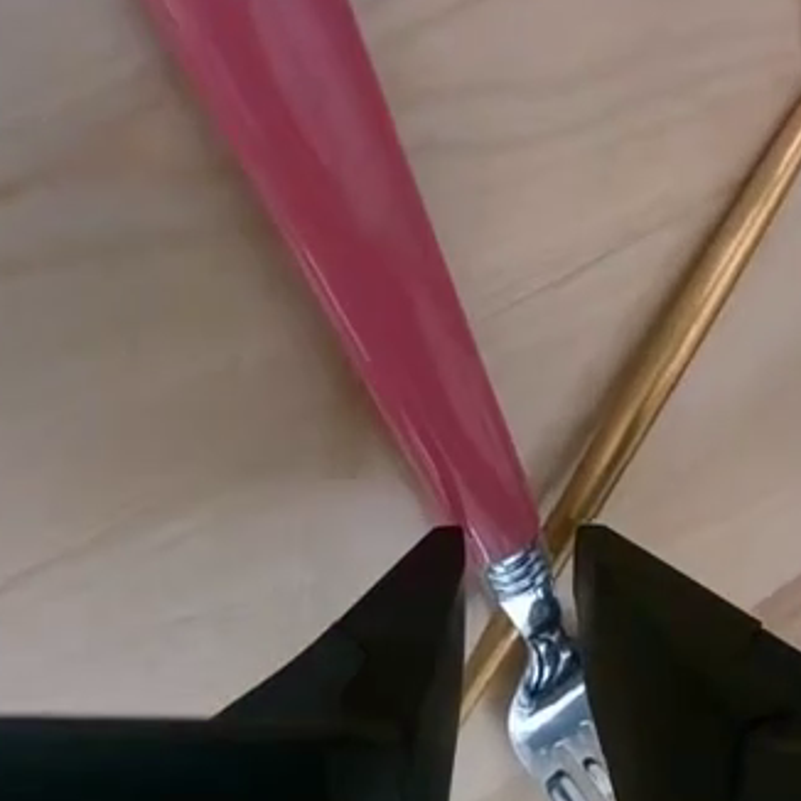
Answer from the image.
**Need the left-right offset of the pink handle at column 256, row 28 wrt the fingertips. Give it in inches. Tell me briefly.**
1.2 inches to the left, approximately.

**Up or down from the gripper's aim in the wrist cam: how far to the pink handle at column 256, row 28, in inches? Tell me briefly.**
Around 2.6 inches up, I think.

